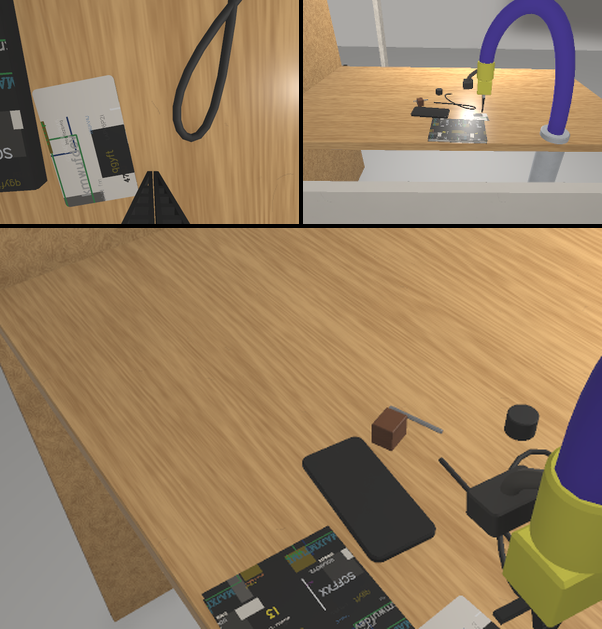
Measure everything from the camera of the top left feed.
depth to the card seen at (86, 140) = 10.5 cm
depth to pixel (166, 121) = 10.3 cm
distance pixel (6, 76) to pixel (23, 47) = 2.1 cm
